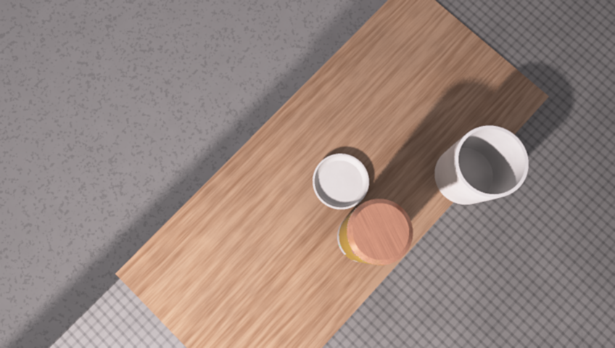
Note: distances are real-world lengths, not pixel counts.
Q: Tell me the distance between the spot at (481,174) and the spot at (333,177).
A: 16.0 centimetres
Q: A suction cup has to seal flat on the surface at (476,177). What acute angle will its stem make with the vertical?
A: 0°
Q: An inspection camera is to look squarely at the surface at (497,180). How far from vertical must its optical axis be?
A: 88°
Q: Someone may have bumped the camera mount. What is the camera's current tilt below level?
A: 80°
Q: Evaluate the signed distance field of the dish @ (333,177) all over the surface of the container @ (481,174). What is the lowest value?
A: 7.3 centimetres
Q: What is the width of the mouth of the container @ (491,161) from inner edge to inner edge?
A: 6.2 centimetres
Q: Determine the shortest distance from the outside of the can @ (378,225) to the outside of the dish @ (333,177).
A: 0.7 centimetres
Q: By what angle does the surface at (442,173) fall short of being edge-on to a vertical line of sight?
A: 2°
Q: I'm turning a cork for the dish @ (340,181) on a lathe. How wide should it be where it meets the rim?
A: 5.7 centimetres
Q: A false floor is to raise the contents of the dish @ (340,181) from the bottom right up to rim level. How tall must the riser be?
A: 0.8 centimetres
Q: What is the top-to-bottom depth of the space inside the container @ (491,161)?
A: 7.4 centimetres
